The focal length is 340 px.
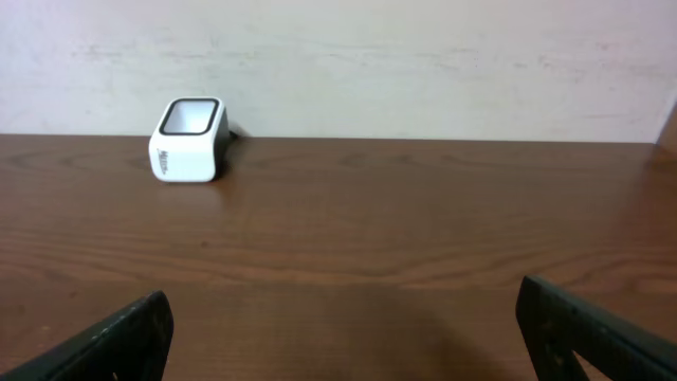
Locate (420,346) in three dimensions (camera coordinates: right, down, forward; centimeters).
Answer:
(6.6, 12.3, 26.6)

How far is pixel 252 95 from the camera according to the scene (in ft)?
1.874

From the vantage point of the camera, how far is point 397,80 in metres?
0.552

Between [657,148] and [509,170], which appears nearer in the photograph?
[509,170]

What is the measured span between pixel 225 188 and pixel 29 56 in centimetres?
41.5

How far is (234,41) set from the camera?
20.83 inches

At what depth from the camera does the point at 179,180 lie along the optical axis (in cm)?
47.2

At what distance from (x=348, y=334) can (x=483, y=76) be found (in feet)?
1.515

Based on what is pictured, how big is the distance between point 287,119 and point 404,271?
0.360 m

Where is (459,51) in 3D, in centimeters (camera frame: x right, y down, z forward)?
(19.2, -21.3, 52.8)

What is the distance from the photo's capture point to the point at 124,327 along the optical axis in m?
0.075

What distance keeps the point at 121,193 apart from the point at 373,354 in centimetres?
38.9

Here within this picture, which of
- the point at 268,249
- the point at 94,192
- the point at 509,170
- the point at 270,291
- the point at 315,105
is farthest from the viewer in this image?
the point at 315,105

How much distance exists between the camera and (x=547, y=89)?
553mm

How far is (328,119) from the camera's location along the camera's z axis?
23.20 inches

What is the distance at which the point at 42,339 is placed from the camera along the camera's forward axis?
0.884 feet

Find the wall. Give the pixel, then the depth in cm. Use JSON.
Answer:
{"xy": [424, 53], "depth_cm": 53.1}

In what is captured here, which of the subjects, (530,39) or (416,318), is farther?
(530,39)
